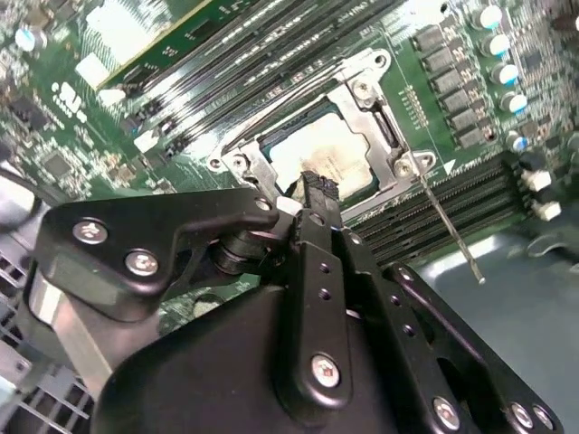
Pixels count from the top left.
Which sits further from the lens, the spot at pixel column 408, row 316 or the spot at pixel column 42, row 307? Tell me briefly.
The spot at pixel column 408, row 316, by depth.
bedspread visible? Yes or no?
No
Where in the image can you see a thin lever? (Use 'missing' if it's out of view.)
column 459, row 240
